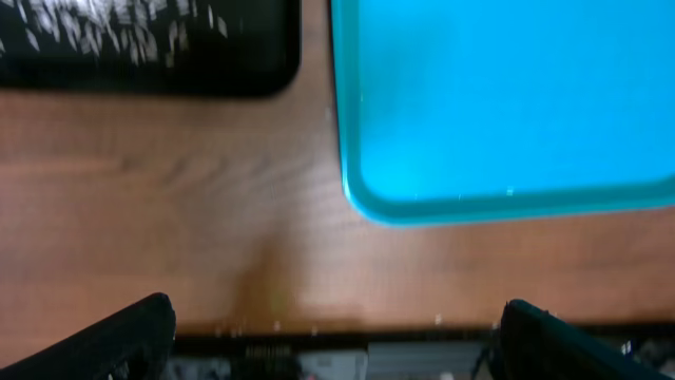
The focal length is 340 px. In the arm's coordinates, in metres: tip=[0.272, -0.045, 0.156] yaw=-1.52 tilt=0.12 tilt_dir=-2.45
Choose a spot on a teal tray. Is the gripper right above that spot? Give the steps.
Teal tray: at (507, 95)
Spot straight below the gripper: (322, 114)
Gap right in the picture ~ 0.128 m
Gap up in the picture ~ 0.014 m
Picture right, in the arm's axes = (cos(yaw), sin(yaw)) = (cos(-1.52), sin(-1.52)) = (0.051, -0.999)
Picture up, in the arm's axes = (-sin(yaw), cos(yaw)) = (0.999, 0.051)
Move = gap right * picture right + gap up * picture up = 0.128 * (0.051, -0.999) + 0.014 * (0.999, 0.051) = (0.021, -0.127) m
New position = tip + move = (0.272, -0.045) + (0.021, -0.127) = (0.293, -0.172) m
Length of the move = sqrt(0.021**2 + (-0.127)**2) = 0.129 m
Lined up (within 0.02 m)? 0.129 >= 0.02, so no
